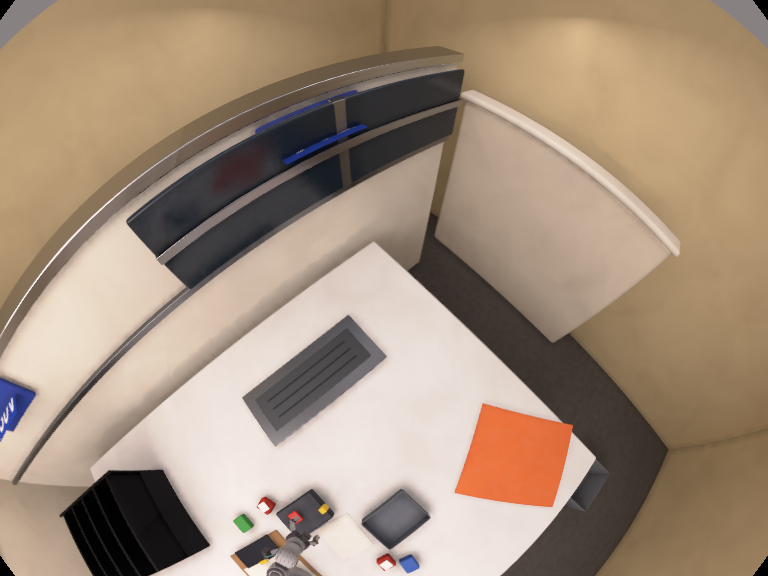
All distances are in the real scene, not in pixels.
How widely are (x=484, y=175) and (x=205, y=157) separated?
1.37m

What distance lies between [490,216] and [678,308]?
1.29 m

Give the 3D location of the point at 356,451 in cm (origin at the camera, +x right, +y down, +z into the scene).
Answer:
(-9.2, 54.7, 83.3)

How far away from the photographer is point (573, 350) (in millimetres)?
1751

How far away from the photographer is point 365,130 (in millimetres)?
745

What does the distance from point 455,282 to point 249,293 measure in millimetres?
1450

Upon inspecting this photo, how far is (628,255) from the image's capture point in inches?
37.87

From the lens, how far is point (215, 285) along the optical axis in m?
0.83

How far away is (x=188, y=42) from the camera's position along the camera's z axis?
717 millimetres

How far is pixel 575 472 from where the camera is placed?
756mm

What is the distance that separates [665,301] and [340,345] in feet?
5.67

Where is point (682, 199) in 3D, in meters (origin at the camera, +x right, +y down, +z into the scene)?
(1.334, -0.396, 0.702)

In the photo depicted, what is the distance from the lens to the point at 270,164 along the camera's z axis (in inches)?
24.17

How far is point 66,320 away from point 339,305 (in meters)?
0.98

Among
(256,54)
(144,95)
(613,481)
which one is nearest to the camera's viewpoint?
(144,95)

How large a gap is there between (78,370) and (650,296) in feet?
8.52

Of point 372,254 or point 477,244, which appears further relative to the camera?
point 477,244

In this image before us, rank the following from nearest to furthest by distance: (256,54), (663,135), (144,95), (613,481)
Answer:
1. (663,135)
2. (144,95)
3. (256,54)
4. (613,481)

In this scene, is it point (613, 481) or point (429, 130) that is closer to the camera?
point (429, 130)

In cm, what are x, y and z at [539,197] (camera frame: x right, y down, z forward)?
(78.4, -45.6, 122.5)

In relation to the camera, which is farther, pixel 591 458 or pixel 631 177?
pixel 631 177

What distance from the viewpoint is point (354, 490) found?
766mm

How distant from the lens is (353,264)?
1184 millimetres
